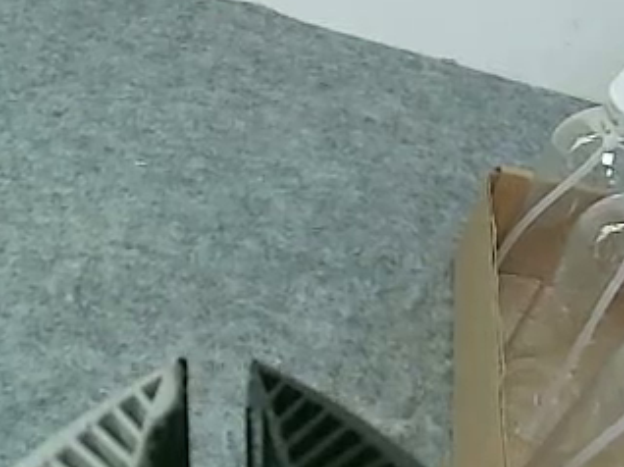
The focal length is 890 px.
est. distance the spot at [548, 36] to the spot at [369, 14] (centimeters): 11.6
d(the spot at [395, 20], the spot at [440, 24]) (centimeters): 2.9
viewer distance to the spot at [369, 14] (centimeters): 59.0
